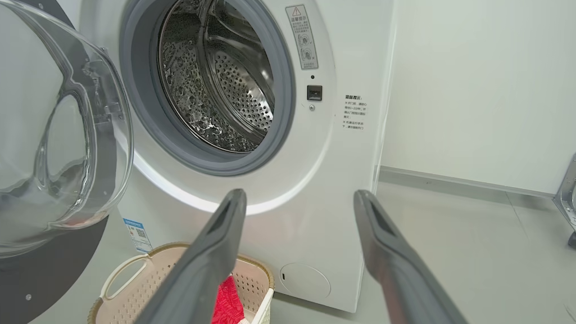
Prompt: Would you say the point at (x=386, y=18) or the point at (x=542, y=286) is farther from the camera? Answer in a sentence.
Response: Checking the point at (x=386, y=18) against the point at (x=542, y=286), the farther from the camera turns out to be the point at (x=542, y=286).

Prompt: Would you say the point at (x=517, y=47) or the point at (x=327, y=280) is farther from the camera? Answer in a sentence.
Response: Checking the point at (x=517, y=47) against the point at (x=327, y=280), the farther from the camera turns out to be the point at (x=517, y=47).

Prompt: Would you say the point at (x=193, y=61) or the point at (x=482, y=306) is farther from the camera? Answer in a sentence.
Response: Checking the point at (x=193, y=61) against the point at (x=482, y=306), the farther from the camera turns out to be the point at (x=193, y=61).

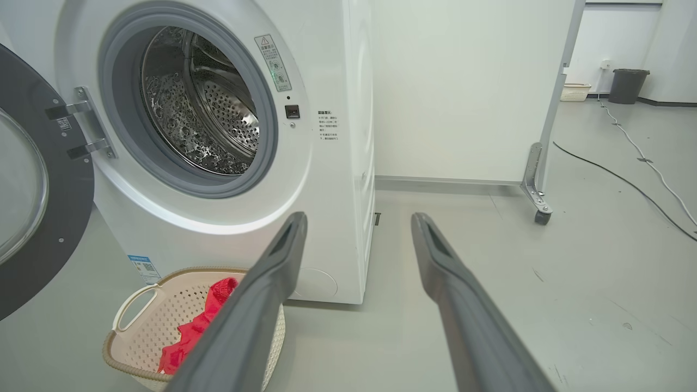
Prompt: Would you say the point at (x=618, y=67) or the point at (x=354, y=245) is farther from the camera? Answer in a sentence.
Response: Checking the point at (x=618, y=67) against the point at (x=354, y=245), the farther from the camera turns out to be the point at (x=618, y=67).

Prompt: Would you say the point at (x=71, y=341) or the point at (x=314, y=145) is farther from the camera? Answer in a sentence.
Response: Checking the point at (x=71, y=341) against the point at (x=314, y=145), the farther from the camera turns out to be the point at (x=71, y=341).

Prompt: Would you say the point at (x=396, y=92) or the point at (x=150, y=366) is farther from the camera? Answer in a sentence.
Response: Checking the point at (x=396, y=92) against the point at (x=150, y=366), the farther from the camera turns out to be the point at (x=396, y=92).

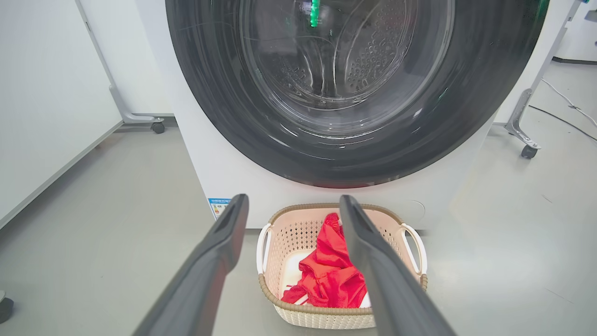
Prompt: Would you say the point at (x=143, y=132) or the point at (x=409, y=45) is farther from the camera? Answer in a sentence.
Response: Checking the point at (x=143, y=132) against the point at (x=409, y=45), the farther from the camera turns out to be the point at (x=143, y=132).

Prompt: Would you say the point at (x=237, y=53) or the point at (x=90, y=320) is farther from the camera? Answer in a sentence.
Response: Checking the point at (x=237, y=53) against the point at (x=90, y=320), the farther from the camera turns out to be the point at (x=90, y=320).

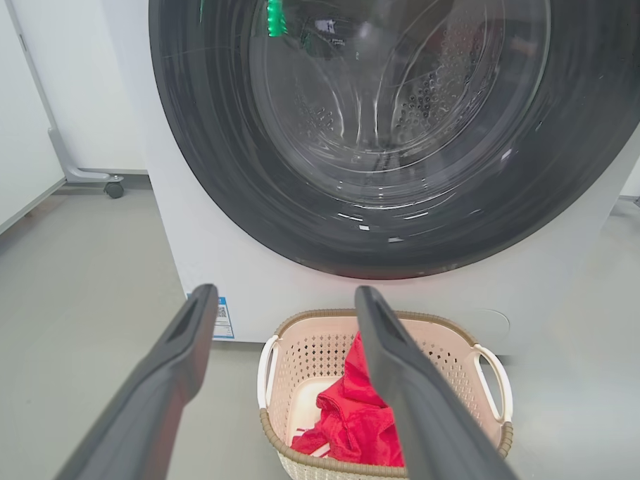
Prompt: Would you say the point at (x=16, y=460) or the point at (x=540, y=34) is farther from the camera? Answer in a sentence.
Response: Checking the point at (x=16, y=460) against the point at (x=540, y=34), the farther from the camera turns out to be the point at (x=16, y=460).

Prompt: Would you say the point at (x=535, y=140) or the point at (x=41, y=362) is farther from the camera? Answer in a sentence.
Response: Checking the point at (x=535, y=140) against the point at (x=41, y=362), the farther from the camera turns out to be the point at (x=41, y=362).

